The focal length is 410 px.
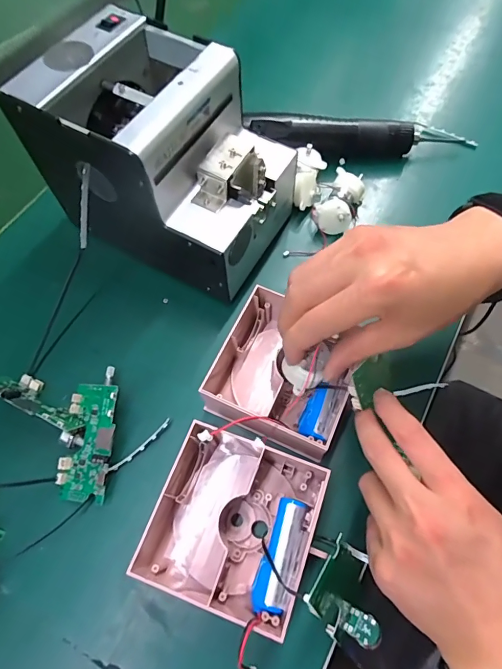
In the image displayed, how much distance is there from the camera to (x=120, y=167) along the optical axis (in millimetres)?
283

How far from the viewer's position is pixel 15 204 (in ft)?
1.548

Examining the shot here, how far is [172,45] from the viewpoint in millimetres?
320

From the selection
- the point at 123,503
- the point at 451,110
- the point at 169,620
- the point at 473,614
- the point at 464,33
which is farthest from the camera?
the point at 464,33

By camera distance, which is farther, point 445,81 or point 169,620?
point 445,81

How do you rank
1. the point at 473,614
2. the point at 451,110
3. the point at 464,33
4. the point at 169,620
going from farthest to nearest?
1. the point at 464,33
2. the point at 451,110
3. the point at 169,620
4. the point at 473,614

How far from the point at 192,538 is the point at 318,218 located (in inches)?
11.67

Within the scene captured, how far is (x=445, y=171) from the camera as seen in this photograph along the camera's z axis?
46.5cm

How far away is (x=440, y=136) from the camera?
46.6 cm

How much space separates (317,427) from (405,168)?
0.321 m

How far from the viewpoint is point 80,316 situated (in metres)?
0.370

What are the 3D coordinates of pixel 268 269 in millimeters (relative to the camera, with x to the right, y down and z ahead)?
(17, -63, 392)

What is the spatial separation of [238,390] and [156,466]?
8.8cm

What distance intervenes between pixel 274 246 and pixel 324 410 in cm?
17.3

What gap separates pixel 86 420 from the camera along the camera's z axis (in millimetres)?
320

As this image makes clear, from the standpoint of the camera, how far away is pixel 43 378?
1.144 ft

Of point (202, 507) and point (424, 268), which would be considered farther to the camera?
point (202, 507)

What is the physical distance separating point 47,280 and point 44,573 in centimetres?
25.1

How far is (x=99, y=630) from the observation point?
279mm

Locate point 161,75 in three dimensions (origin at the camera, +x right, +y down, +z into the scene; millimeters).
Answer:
(-75, -218, 343)

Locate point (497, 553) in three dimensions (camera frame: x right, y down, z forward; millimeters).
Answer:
(131, 117, 213)

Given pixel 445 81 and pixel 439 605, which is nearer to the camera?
pixel 439 605
